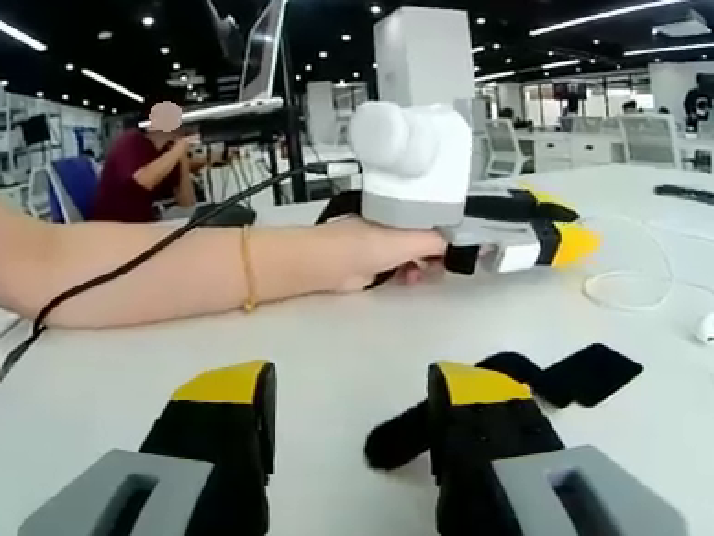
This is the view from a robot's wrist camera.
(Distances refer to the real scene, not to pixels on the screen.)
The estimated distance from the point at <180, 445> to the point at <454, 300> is 21.4 cm.
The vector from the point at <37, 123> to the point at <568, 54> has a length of 727.6 cm.
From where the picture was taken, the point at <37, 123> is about 334.6 cm away.
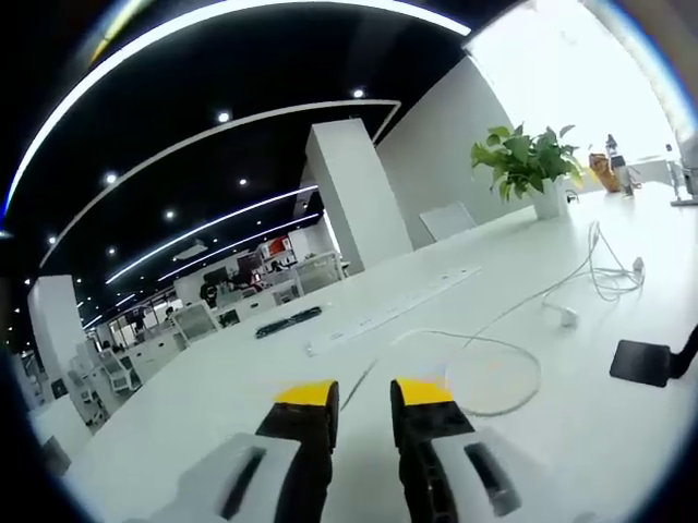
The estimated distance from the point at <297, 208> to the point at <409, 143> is 292.7 cm.
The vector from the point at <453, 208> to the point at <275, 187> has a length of 386.8 cm.
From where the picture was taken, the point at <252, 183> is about 370.4 cm away.
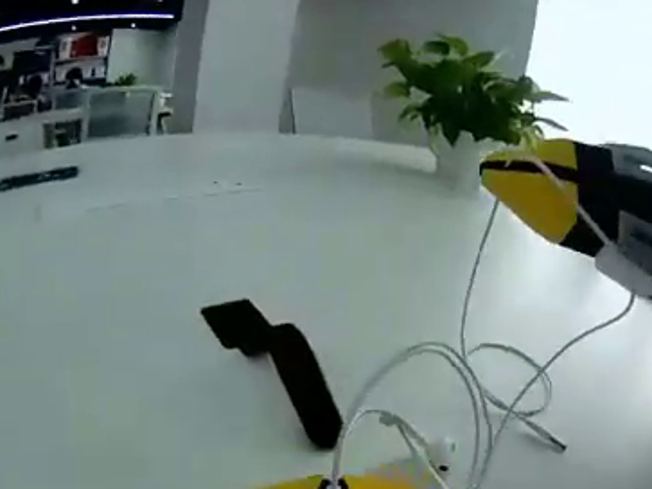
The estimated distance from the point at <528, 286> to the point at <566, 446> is 22.4 cm.
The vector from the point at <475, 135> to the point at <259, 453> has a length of 75.8 cm.
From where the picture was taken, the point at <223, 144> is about 81.1 cm away.
